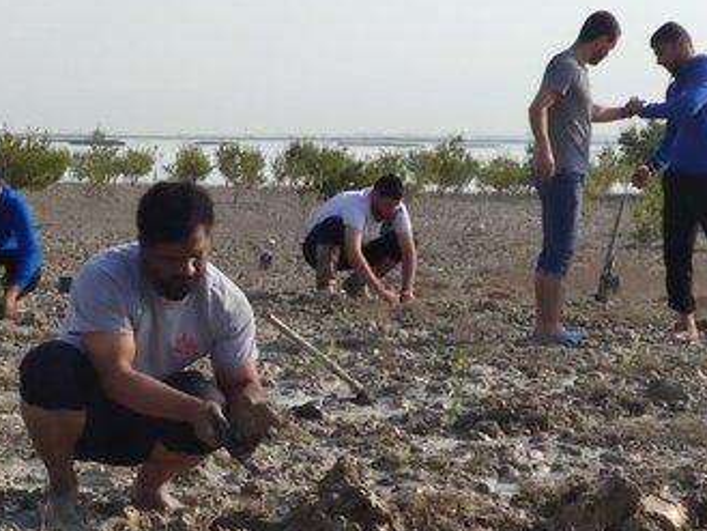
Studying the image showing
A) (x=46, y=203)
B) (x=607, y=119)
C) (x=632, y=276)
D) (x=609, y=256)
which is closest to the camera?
(x=607, y=119)

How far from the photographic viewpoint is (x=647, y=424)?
6.50m

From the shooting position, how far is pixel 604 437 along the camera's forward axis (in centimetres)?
622

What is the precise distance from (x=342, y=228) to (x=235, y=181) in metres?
26.9

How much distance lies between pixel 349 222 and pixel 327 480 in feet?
17.1

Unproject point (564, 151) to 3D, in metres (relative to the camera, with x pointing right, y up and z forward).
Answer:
(1.04, 0.56, 8.32)

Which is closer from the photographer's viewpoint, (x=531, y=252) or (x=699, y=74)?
(x=699, y=74)

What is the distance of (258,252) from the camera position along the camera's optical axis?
54.6 ft

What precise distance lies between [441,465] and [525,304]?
556 cm

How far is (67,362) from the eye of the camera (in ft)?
14.9

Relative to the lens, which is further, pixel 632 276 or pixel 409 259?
pixel 632 276

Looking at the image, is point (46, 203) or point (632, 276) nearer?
point (632, 276)

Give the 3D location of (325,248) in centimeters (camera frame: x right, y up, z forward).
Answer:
(-18, 11, 1060)

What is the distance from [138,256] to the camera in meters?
4.53

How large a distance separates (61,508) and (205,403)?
67 centimetres

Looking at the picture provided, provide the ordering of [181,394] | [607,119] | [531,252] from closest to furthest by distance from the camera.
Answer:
1. [181,394]
2. [607,119]
3. [531,252]

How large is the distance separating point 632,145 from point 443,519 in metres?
41.3

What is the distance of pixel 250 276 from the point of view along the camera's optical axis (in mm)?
13240

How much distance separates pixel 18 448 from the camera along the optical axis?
5690 millimetres

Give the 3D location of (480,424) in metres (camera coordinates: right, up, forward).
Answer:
(0.48, -0.61, 6.32)

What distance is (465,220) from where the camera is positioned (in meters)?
27.8

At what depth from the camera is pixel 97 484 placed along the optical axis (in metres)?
5.21

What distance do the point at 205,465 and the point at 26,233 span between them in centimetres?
382
